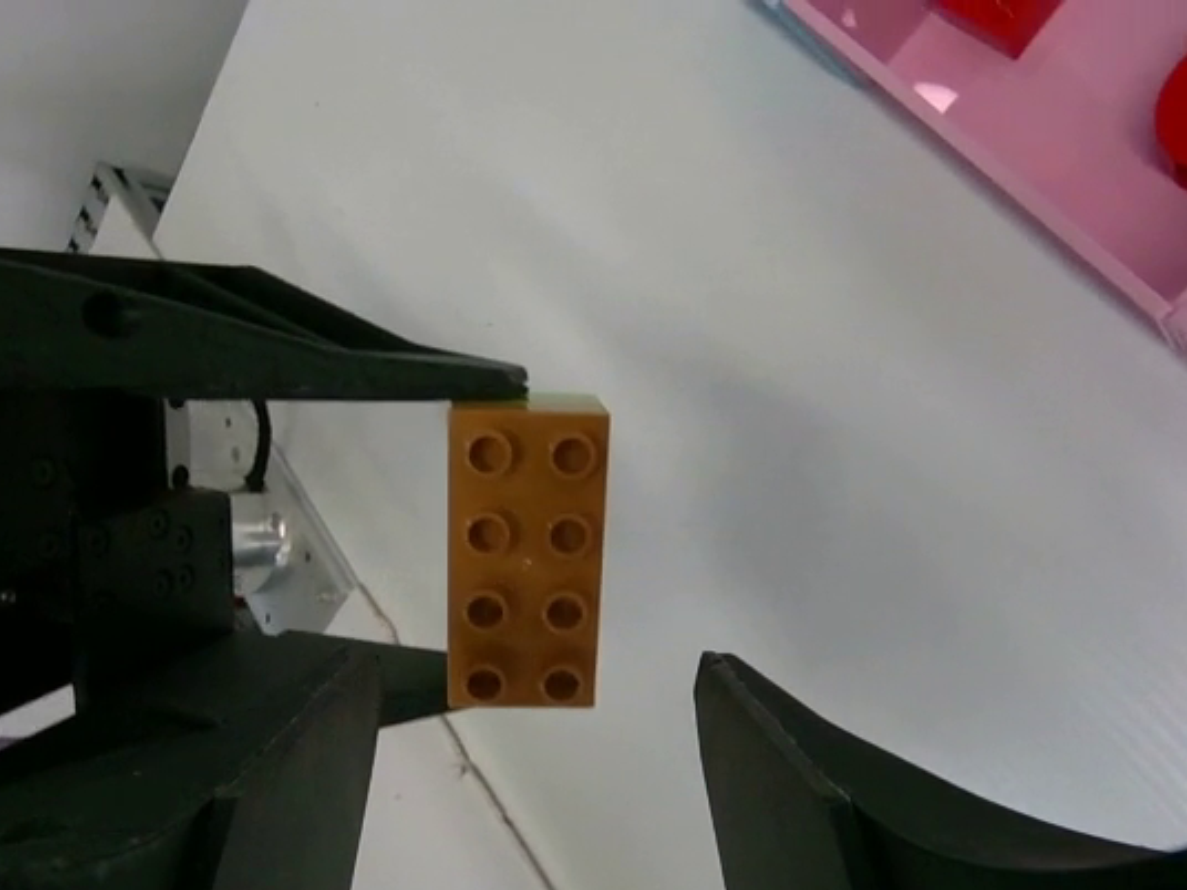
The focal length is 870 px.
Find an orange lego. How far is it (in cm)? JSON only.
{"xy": [523, 459], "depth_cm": 17.0}
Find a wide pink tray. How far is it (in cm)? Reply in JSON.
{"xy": [1055, 120], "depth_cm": 28.4}
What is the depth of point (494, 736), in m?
0.457
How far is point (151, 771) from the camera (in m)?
0.090
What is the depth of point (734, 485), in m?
0.366
